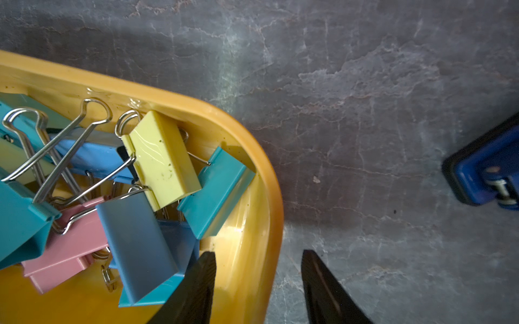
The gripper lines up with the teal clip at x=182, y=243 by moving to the left.
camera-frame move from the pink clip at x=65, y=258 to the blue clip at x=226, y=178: 10.0 cm right, 4.7 cm up and 0.3 cm forward
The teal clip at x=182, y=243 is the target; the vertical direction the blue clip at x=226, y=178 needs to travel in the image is down.
